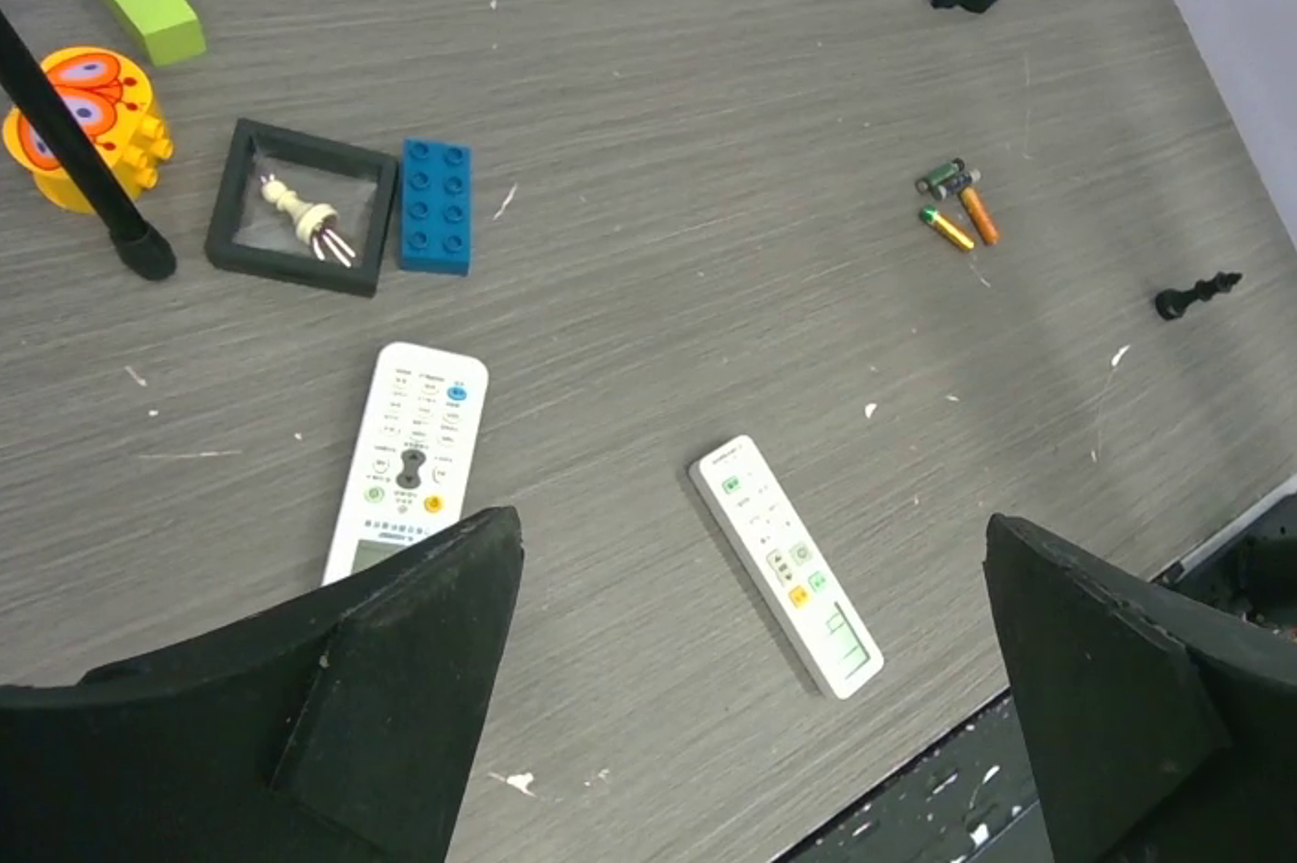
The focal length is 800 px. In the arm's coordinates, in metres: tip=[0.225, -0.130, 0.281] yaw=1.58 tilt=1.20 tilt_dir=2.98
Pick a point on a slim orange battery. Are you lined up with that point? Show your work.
Slim orange battery: at (934, 219)
Going straight down, the gripper lands at: (536, 610)
Offset right in the image ≈ 0.243 m
Offset up in the image ≈ 0.266 m
Image right, in the arm's axes = (cos(yaw), sin(yaw)) = (cos(1.58), sin(1.58)) = (-0.009, 1.000)
Image up, in the arm's axes = (-sin(yaw), cos(yaw)) = (-1.000, -0.009)
Move = offset right · image right + offset up · image up = 0.243 · (-0.009, 1.000) + 0.266 · (-1.000, -0.009) = (-0.268, 0.241) m
Goal = tip + move = (0.225, -0.130) + (-0.268, 0.241) = (-0.043, 0.111) m
Length of the move = √((-0.268)² + 0.241²) = 0.360 m
Lined up (within 0.02 m)? 0.360 ≥ 0.02, so no
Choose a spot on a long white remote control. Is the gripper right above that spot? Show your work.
Long white remote control: at (733, 478)
Going straight down, the gripper lands at: (536, 610)
Offset right in the image ≈ 0.095 m
Offset up in the image ≈ 0.070 m
Image right, in the arm's axes = (cos(yaw), sin(yaw)) = (cos(1.58), sin(1.58)) = (-0.009, 1.000)
Image up, in the arm's axes = (-sin(yaw), cos(yaw)) = (-1.000, -0.009)
Move = offset right · image right + offset up · image up = 0.095 · (-0.009, 1.000) + 0.070 · (-1.000, -0.009) = (-0.071, 0.094) m
Goal = tip + move = (0.225, -0.130) + (-0.071, 0.094) = (0.154, -0.036) m
Length of the move = √((-0.071)² + 0.094²) = 0.118 m
Lined up (within 0.02 m)? 0.118 ≥ 0.02, so no
